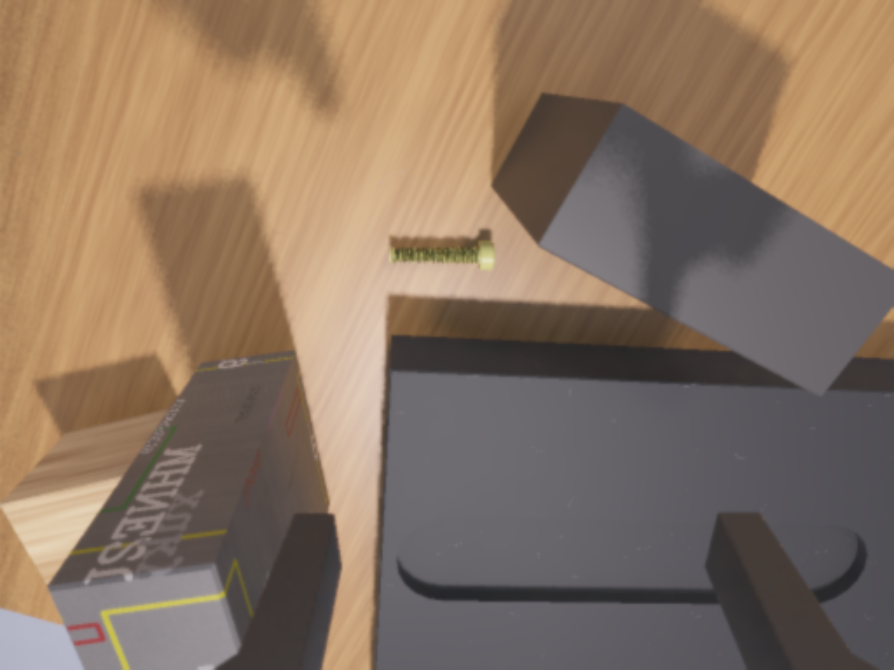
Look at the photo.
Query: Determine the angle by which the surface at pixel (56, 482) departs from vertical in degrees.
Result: 1
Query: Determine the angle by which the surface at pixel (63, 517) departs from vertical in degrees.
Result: 90
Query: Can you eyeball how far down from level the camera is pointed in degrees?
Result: 68
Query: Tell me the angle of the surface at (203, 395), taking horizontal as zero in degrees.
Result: 90
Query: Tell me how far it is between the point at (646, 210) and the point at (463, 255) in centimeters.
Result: 8.4
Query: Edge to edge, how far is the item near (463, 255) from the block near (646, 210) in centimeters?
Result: 1.5
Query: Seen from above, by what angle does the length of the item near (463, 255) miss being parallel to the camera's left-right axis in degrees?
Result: 1
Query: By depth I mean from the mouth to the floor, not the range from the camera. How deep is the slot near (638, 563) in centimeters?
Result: 0.6
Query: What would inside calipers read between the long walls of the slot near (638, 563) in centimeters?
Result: 3.7
